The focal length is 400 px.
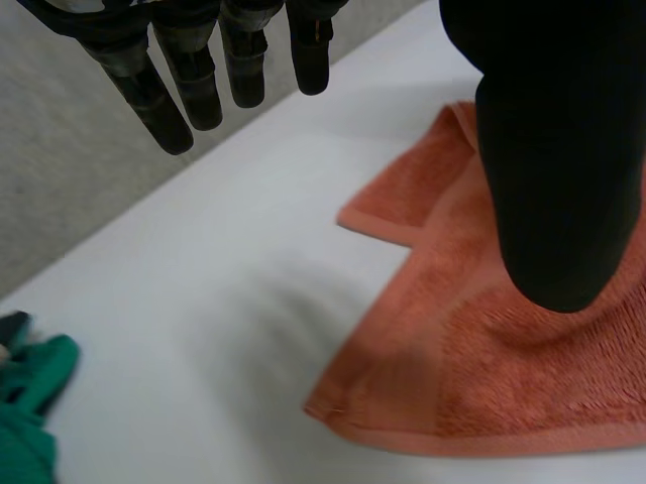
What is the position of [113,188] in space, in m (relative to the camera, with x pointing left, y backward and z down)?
(0.312, -0.583, -0.085)

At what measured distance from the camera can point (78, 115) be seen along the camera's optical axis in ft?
1.75

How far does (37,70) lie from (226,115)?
10.13 inches

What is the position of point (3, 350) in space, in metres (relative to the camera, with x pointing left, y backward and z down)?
(0.250, -0.307, 0.082)

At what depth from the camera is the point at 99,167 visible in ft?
1.85

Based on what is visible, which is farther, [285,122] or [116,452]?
[285,122]

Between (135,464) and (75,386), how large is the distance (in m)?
0.11

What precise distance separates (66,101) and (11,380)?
0.39m

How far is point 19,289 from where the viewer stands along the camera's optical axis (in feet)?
1.74

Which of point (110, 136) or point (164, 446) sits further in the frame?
point (110, 136)

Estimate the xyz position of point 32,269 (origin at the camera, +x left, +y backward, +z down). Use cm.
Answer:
(40.3, -54.4, 3.4)

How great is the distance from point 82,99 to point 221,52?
0.22m

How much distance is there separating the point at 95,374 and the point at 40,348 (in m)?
0.06

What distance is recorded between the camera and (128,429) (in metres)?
0.26

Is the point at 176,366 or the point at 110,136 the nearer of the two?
the point at 176,366

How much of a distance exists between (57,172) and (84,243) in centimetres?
10.3

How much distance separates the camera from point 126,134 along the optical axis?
1.890ft

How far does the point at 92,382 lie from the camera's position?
0.989 feet

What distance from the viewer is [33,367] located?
0.987ft

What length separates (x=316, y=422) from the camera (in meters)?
0.22

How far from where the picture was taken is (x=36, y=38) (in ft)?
1.60
